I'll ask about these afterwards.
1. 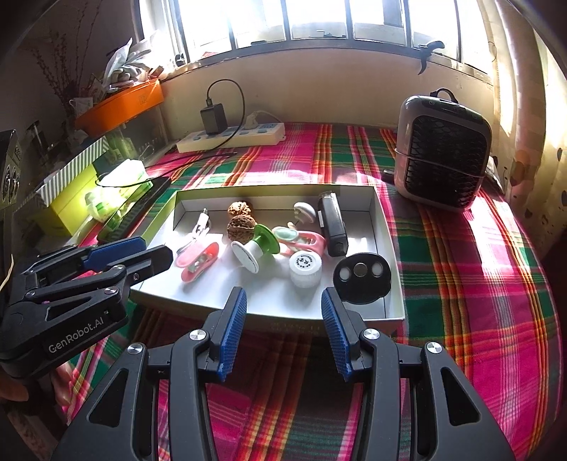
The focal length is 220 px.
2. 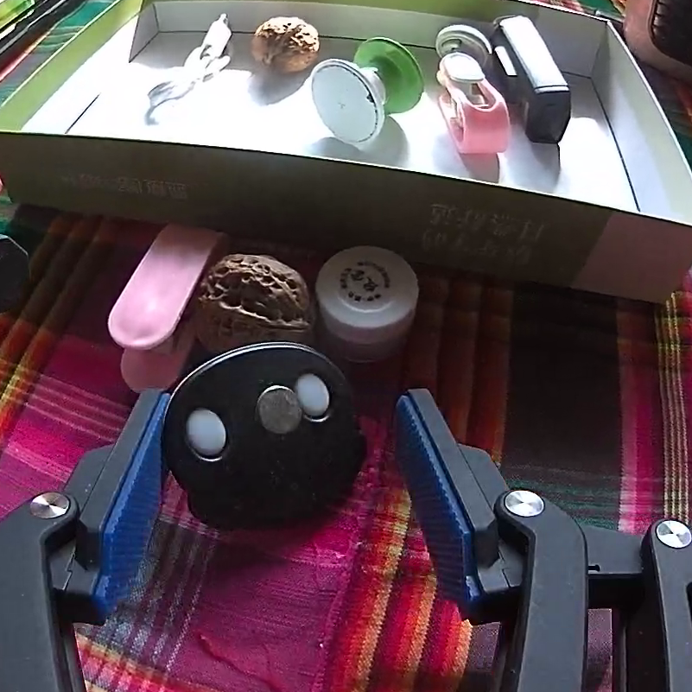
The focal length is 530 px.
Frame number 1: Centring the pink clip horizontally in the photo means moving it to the right.
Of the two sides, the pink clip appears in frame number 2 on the right.
